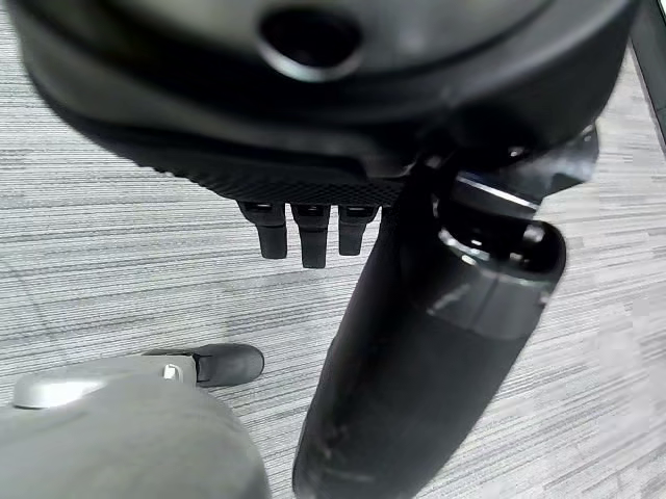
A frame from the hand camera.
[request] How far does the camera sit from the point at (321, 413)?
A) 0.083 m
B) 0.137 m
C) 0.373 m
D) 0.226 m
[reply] A) 0.083 m
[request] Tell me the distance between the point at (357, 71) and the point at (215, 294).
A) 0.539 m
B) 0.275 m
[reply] A) 0.539 m
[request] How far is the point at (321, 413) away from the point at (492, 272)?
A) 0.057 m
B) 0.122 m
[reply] A) 0.057 m
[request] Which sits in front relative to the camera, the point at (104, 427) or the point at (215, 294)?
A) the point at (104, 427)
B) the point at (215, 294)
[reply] A) the point at (104, 427)
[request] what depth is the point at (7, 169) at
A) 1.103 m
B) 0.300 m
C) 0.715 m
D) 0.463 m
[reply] D) 0.463 m
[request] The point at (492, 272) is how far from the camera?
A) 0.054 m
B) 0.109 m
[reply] A) 0.054 m
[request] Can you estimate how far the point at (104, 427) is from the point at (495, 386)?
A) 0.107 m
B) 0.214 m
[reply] B) 0.214 m
